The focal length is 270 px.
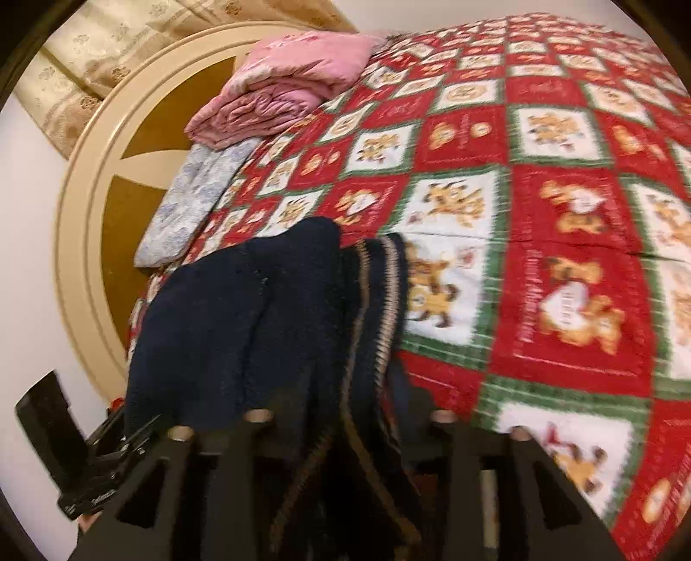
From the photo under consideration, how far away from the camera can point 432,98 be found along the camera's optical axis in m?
0.250

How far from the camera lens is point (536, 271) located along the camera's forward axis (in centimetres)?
11.6

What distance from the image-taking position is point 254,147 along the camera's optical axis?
23.01 inches

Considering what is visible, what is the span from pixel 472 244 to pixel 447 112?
183 mm

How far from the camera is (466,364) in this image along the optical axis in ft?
0.391

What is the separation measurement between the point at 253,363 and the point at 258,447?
2.96 inches

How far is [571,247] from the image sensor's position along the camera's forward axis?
0.351 ft

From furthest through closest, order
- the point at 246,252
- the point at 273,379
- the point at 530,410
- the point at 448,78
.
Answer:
1. the point at 448,78
2. the point at 246,252
3. the point at 273,379
4. the point at 530,410

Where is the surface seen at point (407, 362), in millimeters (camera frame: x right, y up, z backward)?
(32, -35, -137)

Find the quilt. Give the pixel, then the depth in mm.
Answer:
(562, 216), 116 mm

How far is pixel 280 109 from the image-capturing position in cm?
49.7

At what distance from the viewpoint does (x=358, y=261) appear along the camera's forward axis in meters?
0.162

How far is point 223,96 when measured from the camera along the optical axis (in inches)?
18.82

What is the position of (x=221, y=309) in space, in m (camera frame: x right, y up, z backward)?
(-0.081, -0.008, -0.157)

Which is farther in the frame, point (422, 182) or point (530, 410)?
point (422, 182)

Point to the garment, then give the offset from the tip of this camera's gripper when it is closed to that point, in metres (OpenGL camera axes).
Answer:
[242, 324], offset (-0.064, 0.020, -0.020)

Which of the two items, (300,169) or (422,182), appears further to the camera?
(300,169)

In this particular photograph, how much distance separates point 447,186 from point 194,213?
53.6 cm

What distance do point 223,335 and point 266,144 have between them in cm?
58.9
